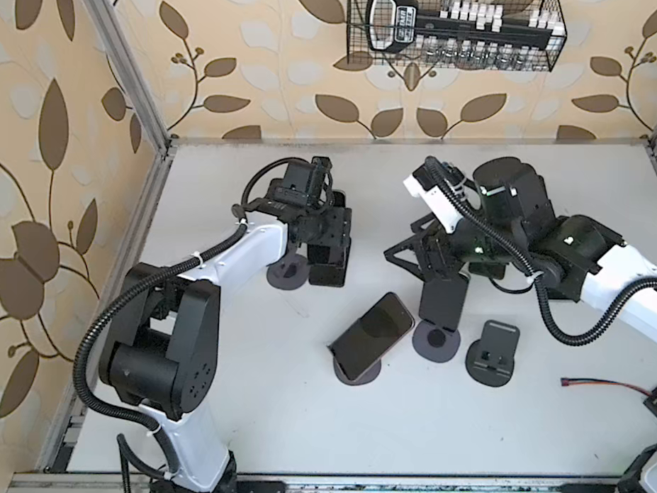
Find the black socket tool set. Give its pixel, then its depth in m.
(478, 31), 0.839 m
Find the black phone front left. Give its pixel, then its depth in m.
(358, 347), 0.852 m
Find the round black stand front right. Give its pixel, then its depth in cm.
(490, 358), 84.3 cm
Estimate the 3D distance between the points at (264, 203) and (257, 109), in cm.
55.3
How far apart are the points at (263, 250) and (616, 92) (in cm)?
90.2
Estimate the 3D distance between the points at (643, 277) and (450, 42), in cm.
53.0
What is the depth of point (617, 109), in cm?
119.5
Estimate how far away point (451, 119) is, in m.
1.23
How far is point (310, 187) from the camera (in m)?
0.77
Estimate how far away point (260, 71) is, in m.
1.12
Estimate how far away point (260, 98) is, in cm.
118.0
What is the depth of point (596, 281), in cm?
51.4
